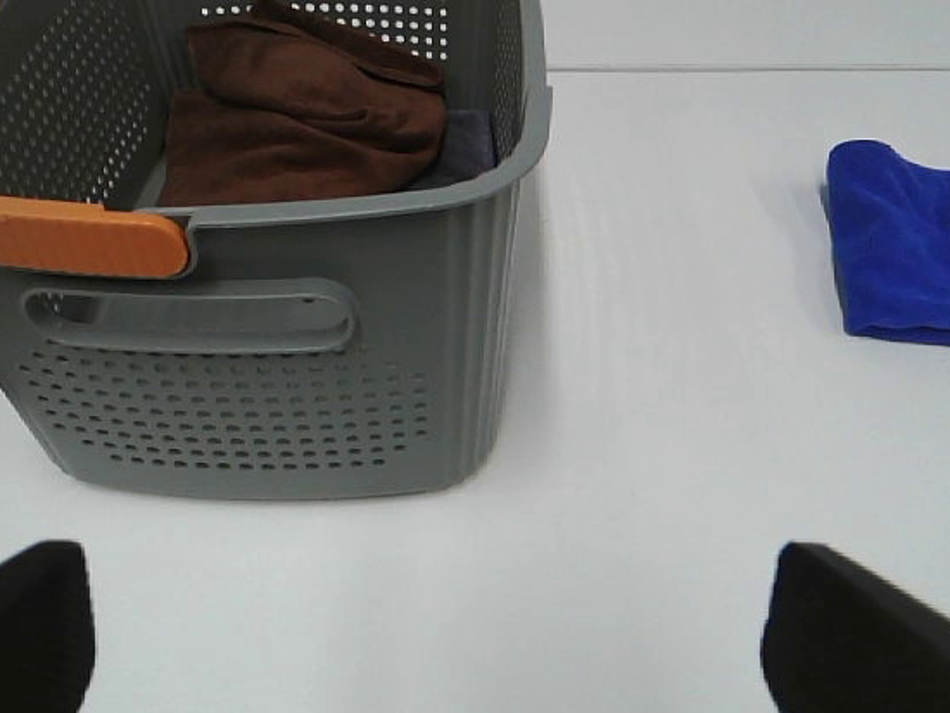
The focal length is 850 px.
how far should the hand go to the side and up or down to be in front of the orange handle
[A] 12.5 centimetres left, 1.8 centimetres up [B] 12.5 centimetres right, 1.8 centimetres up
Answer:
A
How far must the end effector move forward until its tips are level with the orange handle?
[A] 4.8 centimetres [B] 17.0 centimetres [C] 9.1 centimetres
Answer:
B
